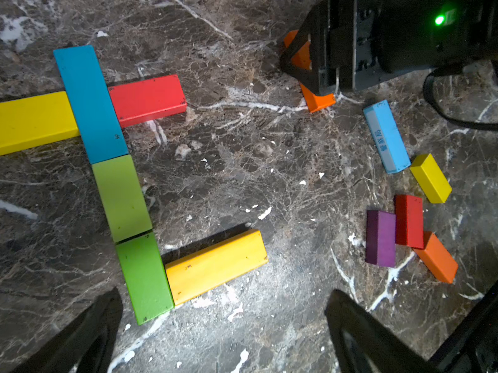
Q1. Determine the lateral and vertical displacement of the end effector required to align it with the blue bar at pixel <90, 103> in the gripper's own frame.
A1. 10.2 centimetres left, then 6.4 centimetres up

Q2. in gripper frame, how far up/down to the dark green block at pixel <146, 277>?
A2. 4.9 centimetres down

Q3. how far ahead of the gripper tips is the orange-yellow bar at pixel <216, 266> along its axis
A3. 6.8 centimetres

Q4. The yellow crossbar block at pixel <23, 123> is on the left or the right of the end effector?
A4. left

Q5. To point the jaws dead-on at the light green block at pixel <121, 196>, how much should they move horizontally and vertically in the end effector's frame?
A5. 7.7 centimetres left, then 0.3 centimetres up

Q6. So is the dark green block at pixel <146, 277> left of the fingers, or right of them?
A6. left

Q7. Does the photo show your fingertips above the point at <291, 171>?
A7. no

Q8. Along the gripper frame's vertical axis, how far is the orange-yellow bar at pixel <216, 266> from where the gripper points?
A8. 5.6 centimetres down

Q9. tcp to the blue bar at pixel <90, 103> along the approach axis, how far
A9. 11.2 centimetres

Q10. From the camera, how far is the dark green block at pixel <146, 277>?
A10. 16.4 centimetres

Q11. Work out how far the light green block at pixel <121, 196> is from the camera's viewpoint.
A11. 16.6 centimetres

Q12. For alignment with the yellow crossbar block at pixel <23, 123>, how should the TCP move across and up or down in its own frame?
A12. 14.3 centimetres left, then 5.4 centimetres up

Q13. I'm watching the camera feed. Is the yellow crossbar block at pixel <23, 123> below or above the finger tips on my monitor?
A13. above

